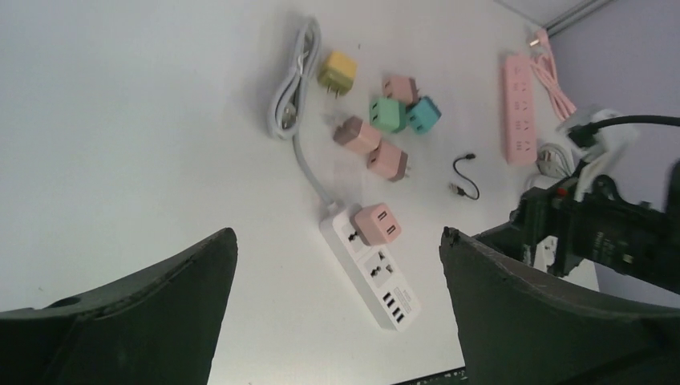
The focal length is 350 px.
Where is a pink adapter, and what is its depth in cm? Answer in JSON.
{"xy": [374, 220], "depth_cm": 35.8}
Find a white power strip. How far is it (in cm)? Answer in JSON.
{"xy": [366, 261], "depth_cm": 39.6}
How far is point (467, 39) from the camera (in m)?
0.652
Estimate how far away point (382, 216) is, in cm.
36.5
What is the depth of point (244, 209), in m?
0.367
